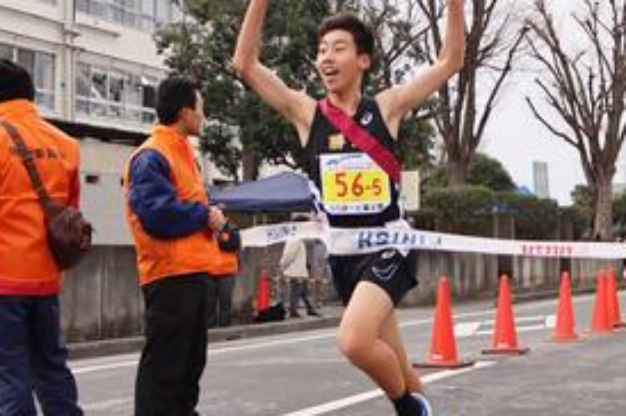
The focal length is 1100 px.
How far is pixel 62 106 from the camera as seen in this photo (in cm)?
3548

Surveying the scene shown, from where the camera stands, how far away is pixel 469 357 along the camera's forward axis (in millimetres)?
10757

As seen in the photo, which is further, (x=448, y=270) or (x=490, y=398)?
(x=448, y=270)

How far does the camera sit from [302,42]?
23.8 m

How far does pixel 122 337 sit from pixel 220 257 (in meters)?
8.74

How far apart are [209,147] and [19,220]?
71.1ft

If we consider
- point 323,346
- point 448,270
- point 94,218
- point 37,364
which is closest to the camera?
point 37,364

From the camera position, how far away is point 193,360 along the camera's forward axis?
5.78m

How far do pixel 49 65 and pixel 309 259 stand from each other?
19587 mm

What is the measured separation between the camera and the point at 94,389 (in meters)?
8.76

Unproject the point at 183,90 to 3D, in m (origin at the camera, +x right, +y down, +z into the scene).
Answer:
(-0.65, -0.60, 5.75)

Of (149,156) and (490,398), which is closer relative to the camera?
(149,156)

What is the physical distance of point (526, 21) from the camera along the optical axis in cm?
3189

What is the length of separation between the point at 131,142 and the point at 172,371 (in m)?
32.9

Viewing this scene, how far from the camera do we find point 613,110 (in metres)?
37.7

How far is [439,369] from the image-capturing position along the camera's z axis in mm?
9678

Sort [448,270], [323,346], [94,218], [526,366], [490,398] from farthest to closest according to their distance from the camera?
[94,218] → [448,270] → [323,346] → [526,366] → [490,398]

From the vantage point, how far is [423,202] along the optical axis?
2768 cm

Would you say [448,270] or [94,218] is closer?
[448,270]

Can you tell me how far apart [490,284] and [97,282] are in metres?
14.6

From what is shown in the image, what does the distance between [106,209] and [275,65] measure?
1124cm

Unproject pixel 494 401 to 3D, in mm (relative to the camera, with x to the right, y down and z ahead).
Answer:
(1287, 1374, 7735)

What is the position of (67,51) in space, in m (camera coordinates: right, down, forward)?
(-7.49, -4.81, 35.44)
